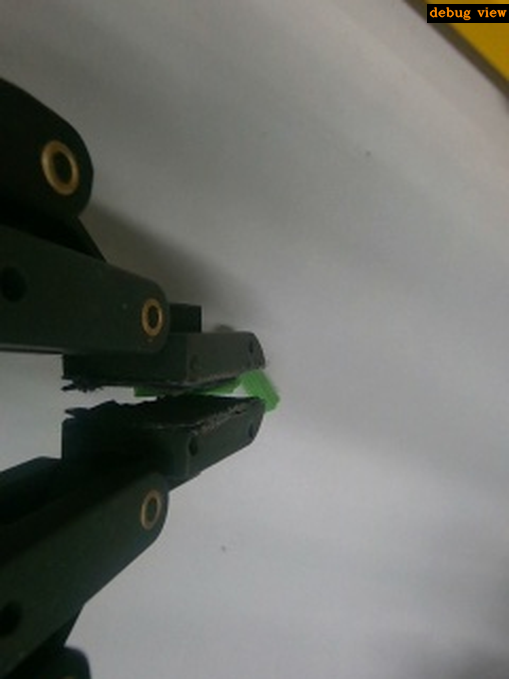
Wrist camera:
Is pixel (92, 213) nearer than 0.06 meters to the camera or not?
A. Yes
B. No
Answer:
B.
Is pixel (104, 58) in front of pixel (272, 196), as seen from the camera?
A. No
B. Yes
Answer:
B.
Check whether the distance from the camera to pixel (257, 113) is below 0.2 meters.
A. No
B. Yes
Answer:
B.
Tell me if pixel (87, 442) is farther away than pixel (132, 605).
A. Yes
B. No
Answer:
B.
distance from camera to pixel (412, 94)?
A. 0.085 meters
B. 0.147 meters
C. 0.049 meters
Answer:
B.
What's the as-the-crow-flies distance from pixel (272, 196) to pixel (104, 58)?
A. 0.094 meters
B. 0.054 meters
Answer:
B.
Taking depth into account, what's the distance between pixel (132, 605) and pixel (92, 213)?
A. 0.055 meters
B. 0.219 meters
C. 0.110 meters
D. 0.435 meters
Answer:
C.
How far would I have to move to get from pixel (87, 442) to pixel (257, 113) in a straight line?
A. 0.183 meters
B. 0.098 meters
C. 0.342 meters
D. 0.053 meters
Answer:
B.
